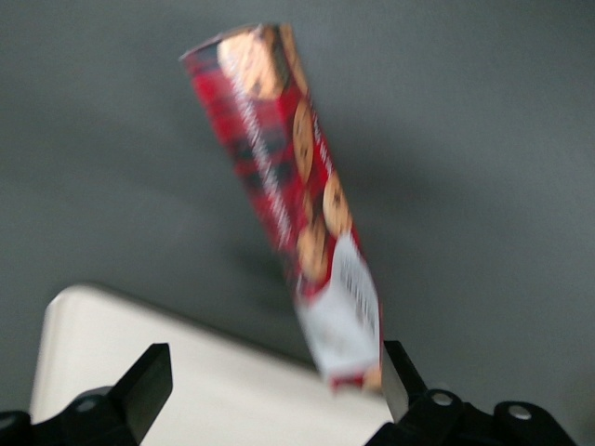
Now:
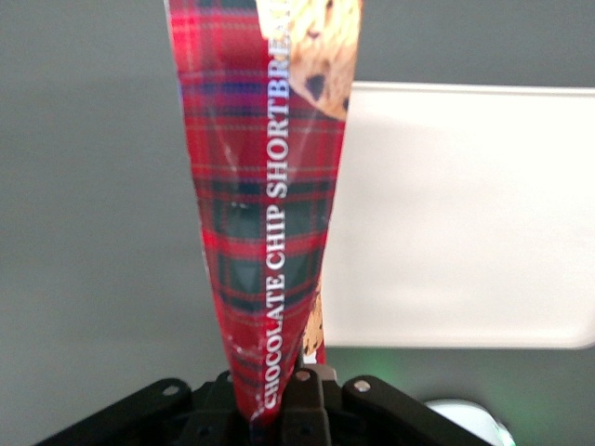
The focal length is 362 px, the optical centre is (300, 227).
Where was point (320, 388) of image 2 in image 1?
on the gripper
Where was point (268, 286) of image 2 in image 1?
moved
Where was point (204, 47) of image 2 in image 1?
moved
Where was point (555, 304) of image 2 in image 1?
out of view
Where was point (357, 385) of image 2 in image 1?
on the gripper
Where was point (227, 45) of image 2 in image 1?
moved
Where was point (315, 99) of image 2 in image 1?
moved
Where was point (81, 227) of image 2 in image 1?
out of view
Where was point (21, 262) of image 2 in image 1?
out of view
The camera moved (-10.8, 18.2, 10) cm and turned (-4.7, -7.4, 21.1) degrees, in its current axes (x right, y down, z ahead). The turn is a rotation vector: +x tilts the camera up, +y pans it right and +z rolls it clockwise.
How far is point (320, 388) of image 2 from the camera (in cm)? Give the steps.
Match in image 1: it moves with the camera, so can't triangulate
Depth ~ 11.0 cm
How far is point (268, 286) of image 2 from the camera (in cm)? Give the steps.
Match in image 1: it moved, so can't triangulate
Depth ~ 7.9 cm
